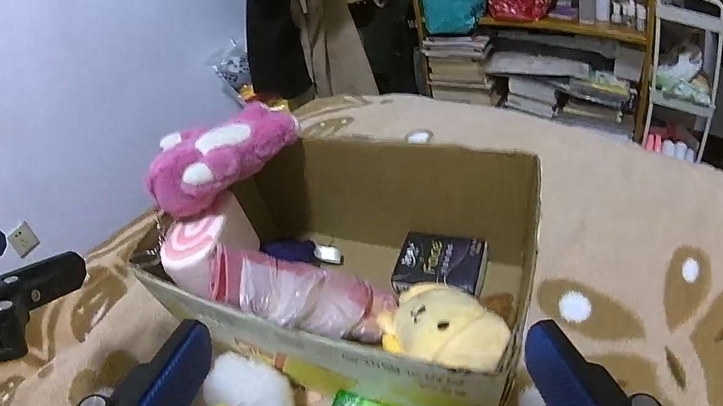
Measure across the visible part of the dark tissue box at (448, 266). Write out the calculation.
Physical size ≈ 6.6 cm
Opposite edges: (396, 262), (484, 270)
Apparent size = √((484 - 396)² + (270 - 262)²) = 88 px
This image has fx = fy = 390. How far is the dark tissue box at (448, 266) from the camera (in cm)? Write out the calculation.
Depth = focal length · physical size / apparent size = 390 · 6.6 / 88 = 29.2 cm
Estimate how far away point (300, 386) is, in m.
0.25
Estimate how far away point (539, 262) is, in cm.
29.8
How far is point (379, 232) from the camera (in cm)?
32.5
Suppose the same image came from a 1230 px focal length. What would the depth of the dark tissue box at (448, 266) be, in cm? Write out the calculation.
Depth = focal length · physical size / apparent size = 1230 · 6.6 / 88 = 92.2 cm
